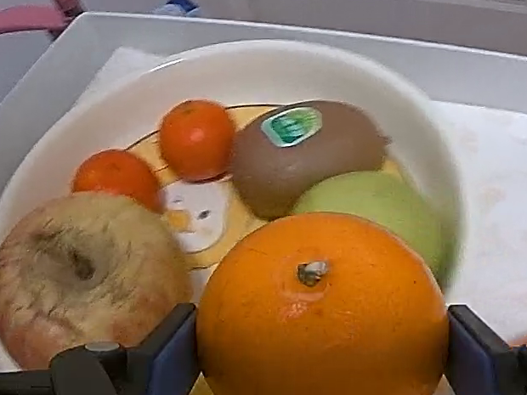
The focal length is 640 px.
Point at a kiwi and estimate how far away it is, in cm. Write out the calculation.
Location: (301, 144)
Edge pixels: (233, 185), (369, 118)
Apparent size = √((369 − 233)² + (185 − 118)²) = 152 px
Physical size ≈ 6.2 cm
Depth = focal length × physical size ÷ apparent size = 640 × 6.2 ÷ 152 = 26.1 cm
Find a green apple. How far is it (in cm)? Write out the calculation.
Location: (382, 198)
Edge pixels: (319, 182), (451, 244)
Apparent size = √((451 − 319)² + (244 − 182)²) = 146 px
Physical size ≈ 5.1 cm
Depth = focal length × physical size ÷ apparent size = 640 × 5.1 ÷ 146 = 22.4 cm
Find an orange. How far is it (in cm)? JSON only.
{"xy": [320, 320], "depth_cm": 11.4}
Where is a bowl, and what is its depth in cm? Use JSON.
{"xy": [258, 71], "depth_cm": 30.5}
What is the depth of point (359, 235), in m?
0.13
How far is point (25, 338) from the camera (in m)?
0.18
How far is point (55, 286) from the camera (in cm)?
18.5
